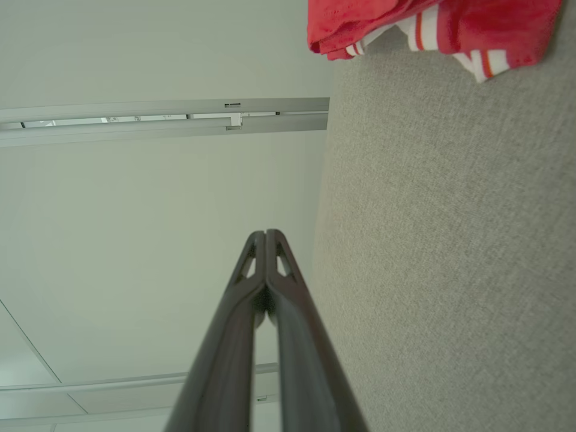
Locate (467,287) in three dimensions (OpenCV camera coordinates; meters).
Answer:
(0.112, 0.045, 0.197)

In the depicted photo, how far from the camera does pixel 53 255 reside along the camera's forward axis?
656 millimetres

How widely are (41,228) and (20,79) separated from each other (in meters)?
0.328

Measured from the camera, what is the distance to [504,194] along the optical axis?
0.193 m

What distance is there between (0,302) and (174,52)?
2.673 ft

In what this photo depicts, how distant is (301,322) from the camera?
0.069 meters

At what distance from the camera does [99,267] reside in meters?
0.694

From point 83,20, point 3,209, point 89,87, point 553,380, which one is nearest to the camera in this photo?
point 553,380

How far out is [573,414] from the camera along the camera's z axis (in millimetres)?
166

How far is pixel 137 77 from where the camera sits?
50.1 cm

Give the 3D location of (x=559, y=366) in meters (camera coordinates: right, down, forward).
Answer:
(0.150, 0.084, 0.172)

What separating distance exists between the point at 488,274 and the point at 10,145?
0.764 meters

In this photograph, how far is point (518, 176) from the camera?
183 mm

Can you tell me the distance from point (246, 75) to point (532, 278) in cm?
51.4

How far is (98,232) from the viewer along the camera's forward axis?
2.120ft

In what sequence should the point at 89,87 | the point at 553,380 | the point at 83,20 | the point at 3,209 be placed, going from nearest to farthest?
the point at 553,380 < the point at 83,20 < the point at 89,87 < the point at 3,209

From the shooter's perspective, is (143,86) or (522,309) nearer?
(522,309)

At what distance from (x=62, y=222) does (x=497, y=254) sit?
76.9 centimetres

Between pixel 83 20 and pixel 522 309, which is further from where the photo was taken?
pixel 83 20

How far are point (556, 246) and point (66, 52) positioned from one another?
0.663 m

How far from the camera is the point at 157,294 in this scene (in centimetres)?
79.3

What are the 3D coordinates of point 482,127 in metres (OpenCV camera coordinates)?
(0.110, -0.051, 0.178)

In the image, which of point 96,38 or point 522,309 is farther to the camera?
point 96,38
